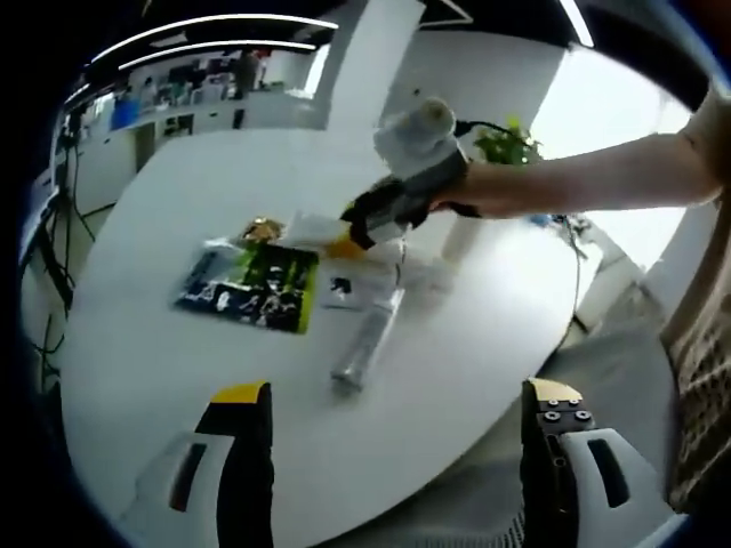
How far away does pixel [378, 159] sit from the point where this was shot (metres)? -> Estimated at 0.732 metres.
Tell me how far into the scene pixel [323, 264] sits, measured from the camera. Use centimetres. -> Looks like 28.5 centimetres.
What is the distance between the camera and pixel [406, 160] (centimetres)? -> I'd estimate 18.3 centimetres.
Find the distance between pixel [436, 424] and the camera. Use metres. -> Around 0.182 metres.
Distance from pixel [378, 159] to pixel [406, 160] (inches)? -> approx 24.8 inches
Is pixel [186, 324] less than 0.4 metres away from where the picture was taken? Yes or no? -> Yes
